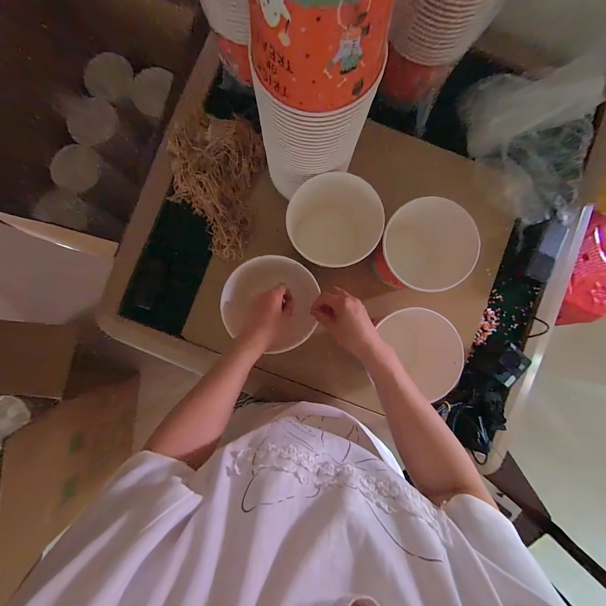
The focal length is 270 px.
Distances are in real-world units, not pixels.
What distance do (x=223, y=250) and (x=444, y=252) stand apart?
0.424 metres

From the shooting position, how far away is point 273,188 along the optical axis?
0.595m

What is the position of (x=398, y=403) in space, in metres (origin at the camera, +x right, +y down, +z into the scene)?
(0.128, 0.135, 0.363)

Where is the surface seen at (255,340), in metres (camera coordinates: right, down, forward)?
(-0.073, 0.057, 0.418)

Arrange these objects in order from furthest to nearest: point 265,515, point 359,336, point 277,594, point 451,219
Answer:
point 451,219 → point 359,336 → point 265,515 → point 277,594

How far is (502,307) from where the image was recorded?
1.996 ft

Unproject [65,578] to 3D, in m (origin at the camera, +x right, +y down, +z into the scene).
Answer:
(-0.142, 0.164, 0.161)

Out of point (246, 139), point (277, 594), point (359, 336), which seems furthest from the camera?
point (246, 139)

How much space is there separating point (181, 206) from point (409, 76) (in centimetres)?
54.1

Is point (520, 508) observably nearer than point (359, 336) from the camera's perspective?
No

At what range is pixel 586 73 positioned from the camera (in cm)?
47.0

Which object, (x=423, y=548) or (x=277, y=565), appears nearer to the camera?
(x=277, y=565)

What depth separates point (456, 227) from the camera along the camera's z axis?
0.469 m

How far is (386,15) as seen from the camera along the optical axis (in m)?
0.256

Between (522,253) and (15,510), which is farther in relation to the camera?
(15,510)

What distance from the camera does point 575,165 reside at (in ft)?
1.841

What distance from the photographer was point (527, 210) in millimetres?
594

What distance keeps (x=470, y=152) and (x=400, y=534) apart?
0.717 metres

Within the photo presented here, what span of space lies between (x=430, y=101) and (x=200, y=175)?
0.488 m

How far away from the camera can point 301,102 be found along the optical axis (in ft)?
1.035

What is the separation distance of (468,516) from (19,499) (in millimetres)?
1014

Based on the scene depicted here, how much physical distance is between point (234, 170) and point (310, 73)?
1.046ft

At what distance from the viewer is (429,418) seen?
1.162 feet
